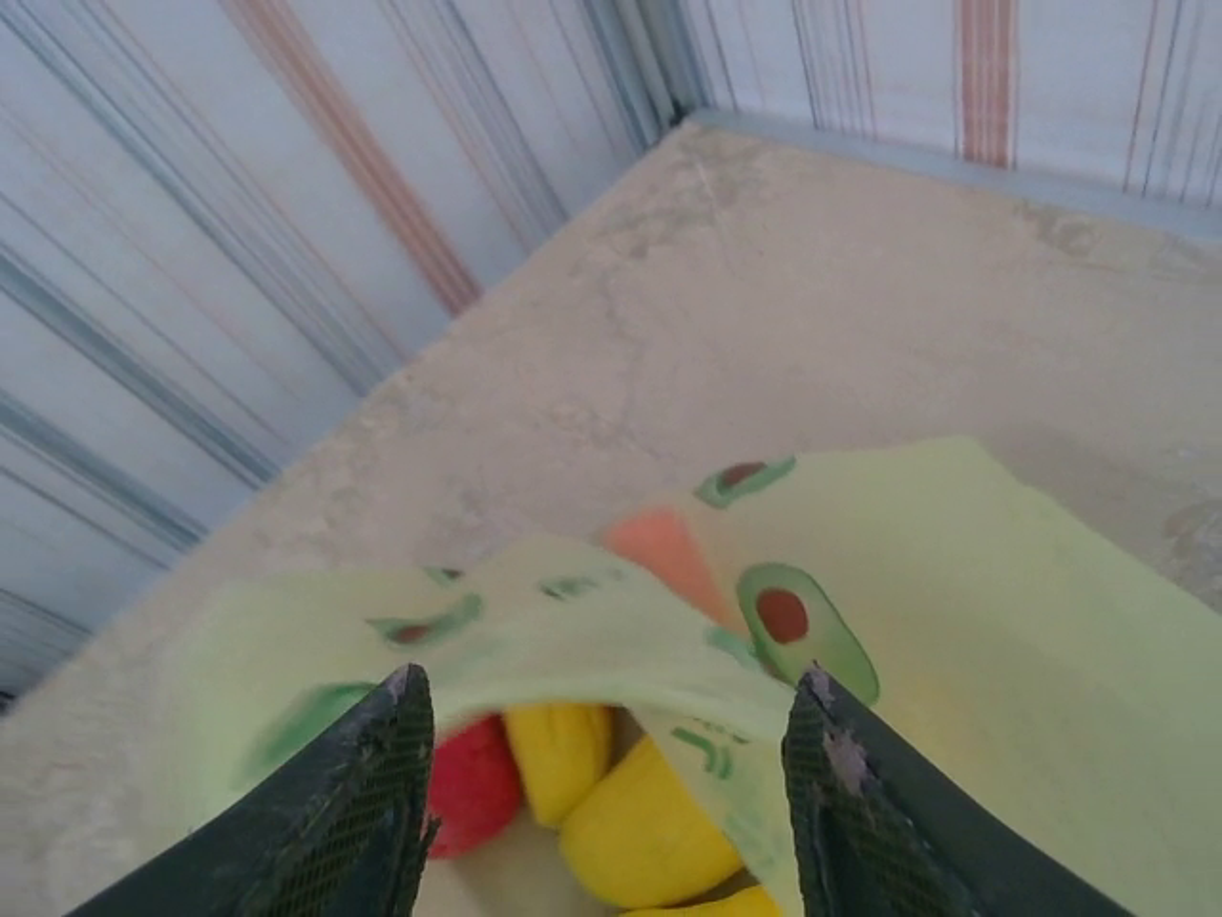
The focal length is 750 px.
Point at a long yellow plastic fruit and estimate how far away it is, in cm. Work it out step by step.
Pixel: (558, 740)
Endpoints: (518, 765), (608, 765)
Size in the image = 608 - 518 = 90 px
Physical size ≈ 3.5 cm
Distance from the camera = focal length × physical size / size in the image = 750 × 3.5 / 90 = 29.2 cm
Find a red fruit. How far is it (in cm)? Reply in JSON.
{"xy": [472, 788], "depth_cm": 29.1}
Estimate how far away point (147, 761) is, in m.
0.429
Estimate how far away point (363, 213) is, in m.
0.571
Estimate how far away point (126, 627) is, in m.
0.510
